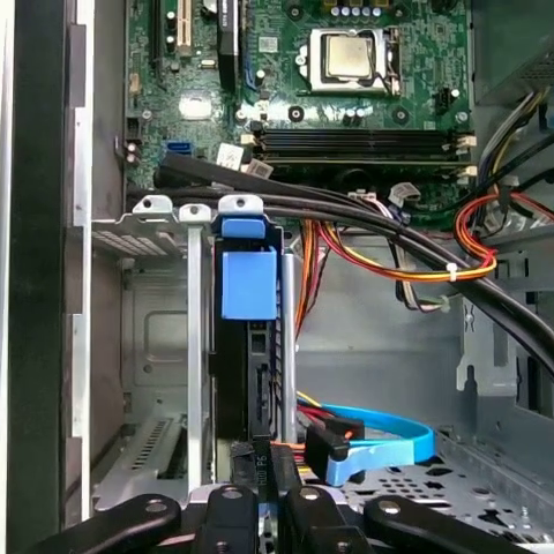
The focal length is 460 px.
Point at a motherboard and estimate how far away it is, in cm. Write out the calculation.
Pixel: (341, 92)
Edge pixels: (127, 102), (470, 102)
Size in the image = 470 − 127 = 343 px
Physical size ≈ 24.4 cm
Depth = focal length × physical size ÷ size in the image = 460 × 24.4 ÷ 343 = 32.7 cm
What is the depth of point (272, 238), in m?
0.180
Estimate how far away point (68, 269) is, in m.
0.162
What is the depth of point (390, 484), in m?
0.247
